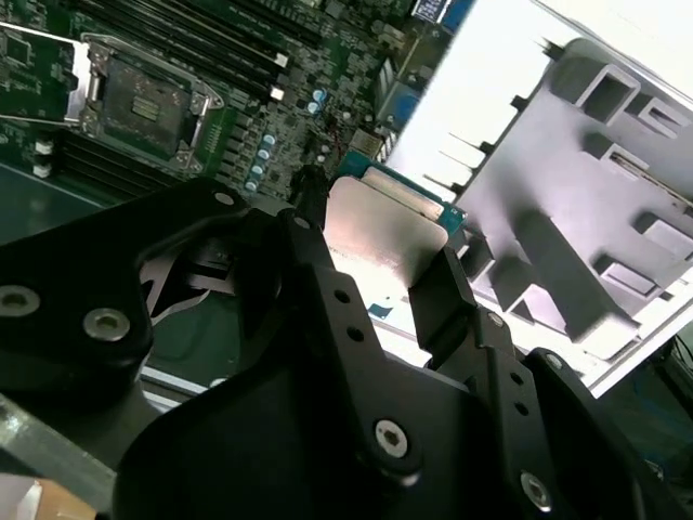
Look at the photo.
The distance separating the surface at <234, 109> and the surface at <262, 21> is roughly 0.06 meters.
The 3D distance between the surface at <408, 433> and the surface at <409, 160> comes to 0.13 meters.
The surface at <234, 109> has a depth from the camera of 0.31 meters.
Measured from the camera, the surface at <408, 433> is 0.07 meters away.
